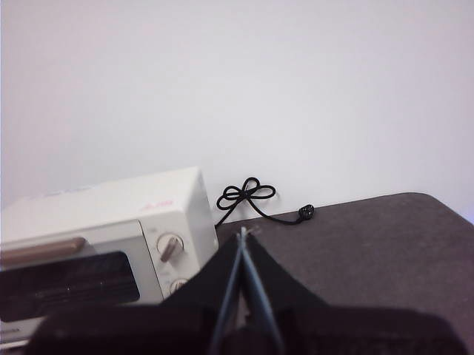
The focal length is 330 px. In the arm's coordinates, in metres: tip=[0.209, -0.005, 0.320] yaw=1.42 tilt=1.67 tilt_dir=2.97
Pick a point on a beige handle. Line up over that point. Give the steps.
Beige handle: at (63, 248)
Where the gripper would land: below the picture
Gap right in the picture ≈ -0.252 m
Gap up in the picture ≈ 0.292 m
Picture right, in the arm's axes = (cos(yaw), sin(yaw)) = (cos(1.42), sin(1.42)) = (0.150, 0.989)
Picture up, in the arm's axes = (-sin(yaw), cos(yaw)) = (-0.989, 0.150)
Move = gap right * picture right + gap up * picture up = -0.252 * (0.150, 0.989) + 0.292 * (-0.989, 0.150) = (-0.327, -0.205) m
Target = tip + move = (0.209, -0.005) + (-0.327, -0.205) = (-0.118, -0.210) m
Length of the move = sqrt((-0.327)^2 + (-0.205)^2) = 0.386 m
Lined up to begin with (within 0.02 m)? 0.386 >= 0.02, so no
